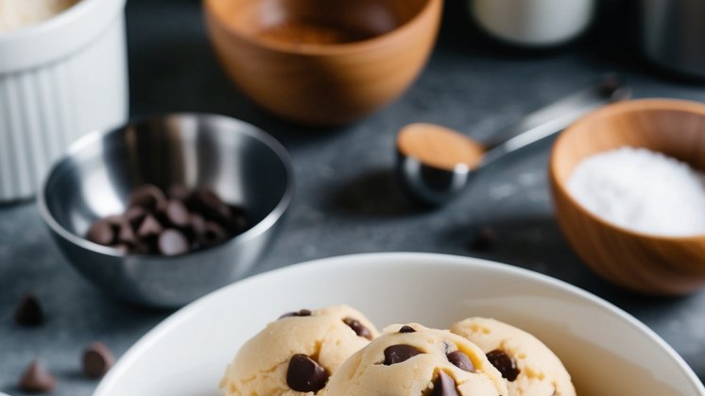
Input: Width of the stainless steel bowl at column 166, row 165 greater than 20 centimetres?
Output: no
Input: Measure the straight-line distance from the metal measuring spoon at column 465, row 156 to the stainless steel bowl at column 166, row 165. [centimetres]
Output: About 13.2 centimetres.
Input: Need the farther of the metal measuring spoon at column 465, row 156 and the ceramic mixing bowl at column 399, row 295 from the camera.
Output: It would be the metal measuring spoon.
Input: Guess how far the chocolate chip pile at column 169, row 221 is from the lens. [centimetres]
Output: I'd estimate 83.8 centimetres.
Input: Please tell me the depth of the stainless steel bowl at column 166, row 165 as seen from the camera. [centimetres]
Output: Close to 87.6 centimetres.
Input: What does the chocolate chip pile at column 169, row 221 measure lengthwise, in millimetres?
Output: Looks like 67 millimetres.
